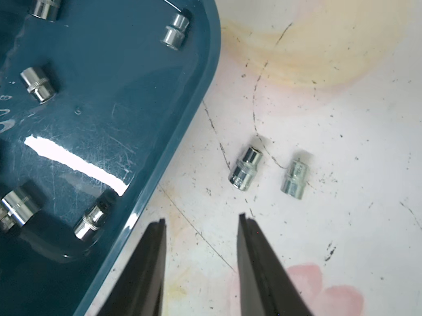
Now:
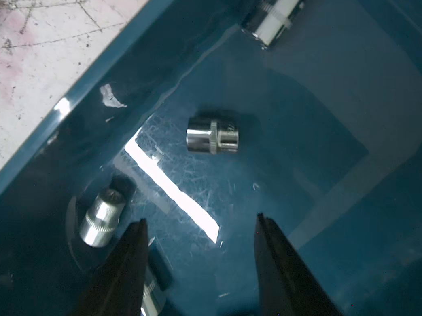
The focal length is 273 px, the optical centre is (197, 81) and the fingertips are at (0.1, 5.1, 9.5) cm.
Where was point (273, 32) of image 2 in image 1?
[46, 11]
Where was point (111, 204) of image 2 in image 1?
out of view
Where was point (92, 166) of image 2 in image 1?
out of view
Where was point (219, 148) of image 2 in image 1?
[37, 89]
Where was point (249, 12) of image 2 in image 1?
[33, 3]
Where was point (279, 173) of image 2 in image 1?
[88, 96]
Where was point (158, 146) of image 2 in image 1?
[11, 108]
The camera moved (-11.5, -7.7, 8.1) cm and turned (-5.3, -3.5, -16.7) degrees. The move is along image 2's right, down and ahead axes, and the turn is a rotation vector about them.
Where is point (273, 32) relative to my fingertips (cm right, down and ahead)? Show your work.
Same point in image 1: (46, 11)
Lens distortion: small
With the camera's turn undone = (46, 11) rotated by (5.3, 3.5, 16.7) degrees = (92, -53)
Shift in x = 92 - 273 = -181 px
Pixels from centre = 92 - 197 = -105 px
Depth = (focal length * move right - pixels from centre * move ahead) / shift = (273 * (-11.5) - (-105) * 8.1) / (-181) = (-3139.5 - (-850.5)) / (-181) = -2289 / (-181) = 12.6 cm
Right of the camera: about 3.5 cm
Down from the camera: about -2.1 cm
Offset = (right, down, depth) - fingertips = (3.5, -2.1, 12.6) - (0.1, 5.1, 9.5) = (3.4, -7.2, 3.1) cm
Between the fingers? no
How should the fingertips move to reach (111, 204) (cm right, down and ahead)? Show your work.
Same point in image 1: out of view, so can't triangulate
Depth: about 14.6 cm
Right of the camera: about -4.6 cm
Down from the camera: about 6.2 cm
Offset = (right, down, depth) - fingertips = (-4.6, 6.2, 14.6) - (0.1, 5.1, 9.5) = (-4.7, 1.1, 5.1) cm
Between the fingers? no
